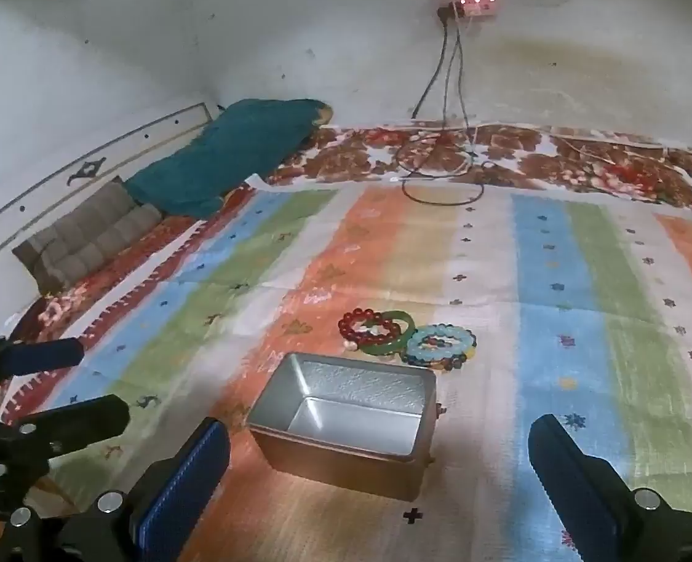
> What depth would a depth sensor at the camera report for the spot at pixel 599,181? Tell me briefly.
The depth at the spot at pixel 599,181 is 0.748 meters.
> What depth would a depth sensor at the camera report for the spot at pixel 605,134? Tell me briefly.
The depth at the spot at pixel 605,134 is 0.845 meters.
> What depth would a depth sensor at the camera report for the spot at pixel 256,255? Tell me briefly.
The depth at the spot at pixel 256,255 is 0.661 meters.
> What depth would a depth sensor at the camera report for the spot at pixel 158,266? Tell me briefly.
The depth at the spot at pixel 158,266 is 0.705 meters.
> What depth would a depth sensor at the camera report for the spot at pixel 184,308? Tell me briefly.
The depth at the spot at pixel 184,308 is 0.556 meters.
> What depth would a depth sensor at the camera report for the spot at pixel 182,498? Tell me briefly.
The depth at the spot at pixel 182,498 is 0.077 meters.
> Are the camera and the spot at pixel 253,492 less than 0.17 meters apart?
No.
